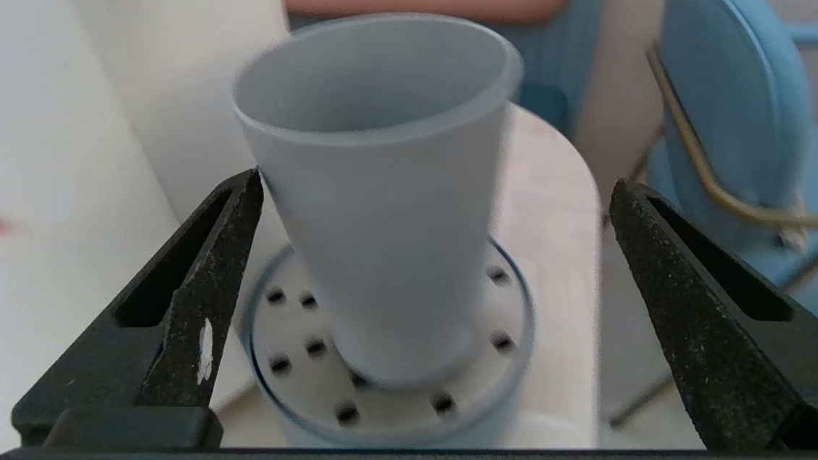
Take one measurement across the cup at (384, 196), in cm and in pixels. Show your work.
Real size ≈ 6.7 cm
Opposite edges: (264, 177), (490, 213)
Apparent size = sqrt((490 - 264)^2 + (213 - 177)^2) = 229 px
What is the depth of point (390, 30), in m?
0.16
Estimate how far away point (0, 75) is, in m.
0.12
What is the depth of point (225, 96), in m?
0.18
